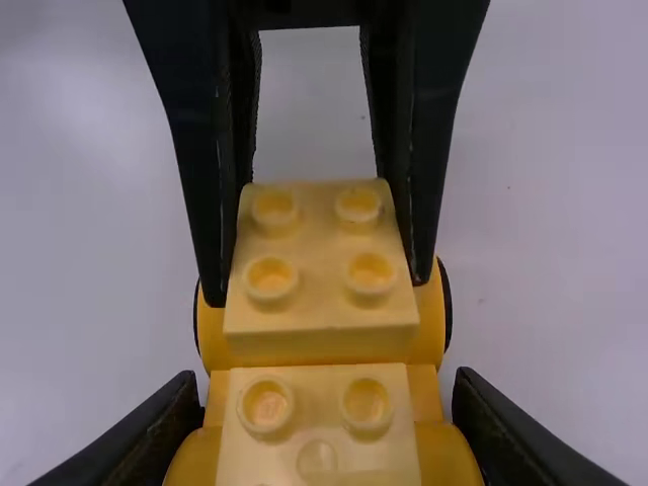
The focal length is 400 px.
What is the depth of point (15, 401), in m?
0.109
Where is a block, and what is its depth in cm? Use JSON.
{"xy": [314, 425], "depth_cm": 6.3}
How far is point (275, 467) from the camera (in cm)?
6.0
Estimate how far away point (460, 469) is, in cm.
6.6
